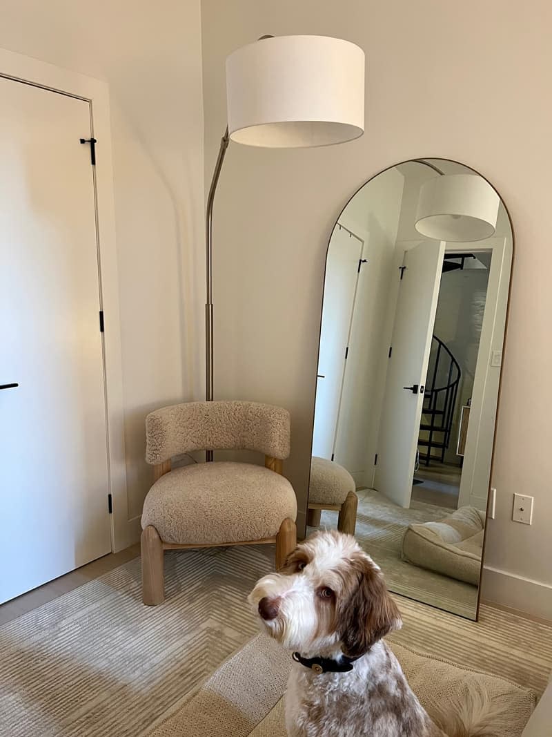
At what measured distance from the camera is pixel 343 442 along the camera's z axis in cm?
248

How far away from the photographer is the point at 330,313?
8.13 feet

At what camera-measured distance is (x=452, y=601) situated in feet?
7.18

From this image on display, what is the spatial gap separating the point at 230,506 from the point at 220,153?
1.53 meters

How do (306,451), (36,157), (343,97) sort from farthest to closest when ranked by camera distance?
1. (306,451)
2. (36,157)
3. (343,97)

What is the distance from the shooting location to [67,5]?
6.95 ft

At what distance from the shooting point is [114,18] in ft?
7.54

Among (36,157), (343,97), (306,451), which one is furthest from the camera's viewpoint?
(306,451)

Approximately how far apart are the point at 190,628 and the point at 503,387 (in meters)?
1.59

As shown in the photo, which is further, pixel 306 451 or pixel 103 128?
pixel 306 451

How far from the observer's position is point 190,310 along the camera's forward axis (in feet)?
9.43

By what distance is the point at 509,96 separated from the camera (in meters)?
1.97

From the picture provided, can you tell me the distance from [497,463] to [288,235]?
1447 mm

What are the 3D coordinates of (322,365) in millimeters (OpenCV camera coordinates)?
(227, -17, 2521)

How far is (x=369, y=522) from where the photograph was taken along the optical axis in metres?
2.41

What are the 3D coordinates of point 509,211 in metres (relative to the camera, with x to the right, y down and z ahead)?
(0.92, -0.62, 2.03)

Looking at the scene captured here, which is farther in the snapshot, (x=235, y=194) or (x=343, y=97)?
(x=235, y=194)

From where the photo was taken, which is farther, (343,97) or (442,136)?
(442,136)

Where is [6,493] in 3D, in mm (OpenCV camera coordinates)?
(-1125, 522, 2160)

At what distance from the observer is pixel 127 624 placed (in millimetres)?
2053

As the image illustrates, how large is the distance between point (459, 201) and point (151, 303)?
60.2 inches

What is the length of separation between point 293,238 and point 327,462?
3.69ft

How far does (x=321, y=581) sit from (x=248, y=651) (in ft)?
3.29
